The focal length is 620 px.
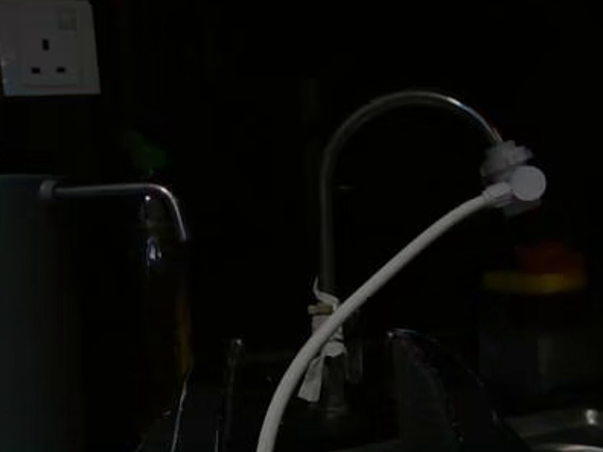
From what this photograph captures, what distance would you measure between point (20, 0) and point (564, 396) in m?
0.627

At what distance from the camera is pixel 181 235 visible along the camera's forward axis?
0.387 metres

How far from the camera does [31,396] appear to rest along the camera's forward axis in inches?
16.20

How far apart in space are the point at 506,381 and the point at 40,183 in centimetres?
48.2

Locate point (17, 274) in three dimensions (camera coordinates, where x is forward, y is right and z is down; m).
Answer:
(0.402, -0.190, 0.033)

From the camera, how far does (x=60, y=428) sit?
427 mm

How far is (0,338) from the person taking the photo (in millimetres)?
400

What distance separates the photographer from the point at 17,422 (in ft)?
1.335

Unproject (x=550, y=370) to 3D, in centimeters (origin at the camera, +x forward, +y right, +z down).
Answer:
(62.3, 24.9, 14.6)

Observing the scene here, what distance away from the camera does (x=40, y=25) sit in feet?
1.751

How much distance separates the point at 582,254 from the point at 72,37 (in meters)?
0.530

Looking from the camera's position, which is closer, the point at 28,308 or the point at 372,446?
the point at 28,308

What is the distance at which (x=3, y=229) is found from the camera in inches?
15.55

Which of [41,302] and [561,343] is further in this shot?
[561,343]

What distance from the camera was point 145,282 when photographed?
1.631ft

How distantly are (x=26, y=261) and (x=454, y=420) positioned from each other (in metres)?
0.385

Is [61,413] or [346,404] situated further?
[346,404]

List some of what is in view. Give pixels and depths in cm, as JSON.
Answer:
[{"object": "tap", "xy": [329, 197], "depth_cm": 54.7}]
